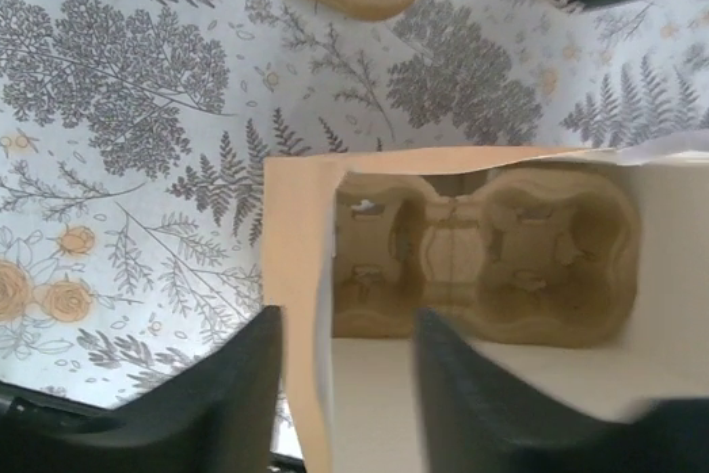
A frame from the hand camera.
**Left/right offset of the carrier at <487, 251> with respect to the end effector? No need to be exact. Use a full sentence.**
I need to move sideways to line up with the carrier at <487, 251>, and the move is 8 cm right.

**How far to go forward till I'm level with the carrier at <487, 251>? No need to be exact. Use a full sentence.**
The fingertips would come level with the carrier at <487, 251> after a forward move of 15 cm.

